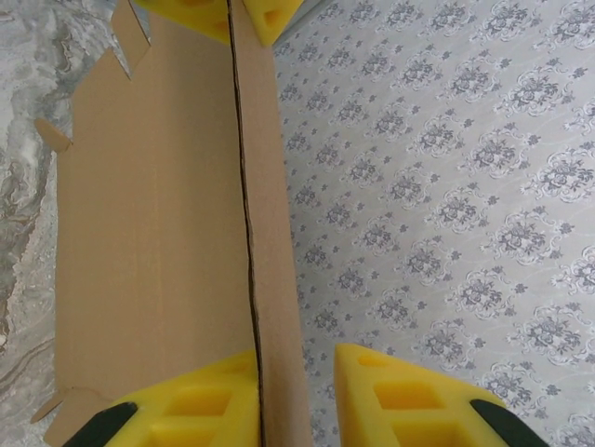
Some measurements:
Is the spot at pixel column 390, row 276 more in the foreground than the spot at pixel column 297, row 253? Yes or no? yes
Is the spot at pixel column 516, row 199 more in the foreground than the spot at pixel column 87, row 249? Yes or no? no
Is the spot at pixel column 507, row 426 more in the foreground than the spot at pixel column 24, row 169? Yes or no? yes
Looking at this photo, what's the depth of the spot at pixel column 127, row 405, in cm? about 6.3 centimetres
What distance is there between the spot at pixel column 24, row 169 and the spot at pixel column 390, row 276, in cm? about 51.5 centimetres
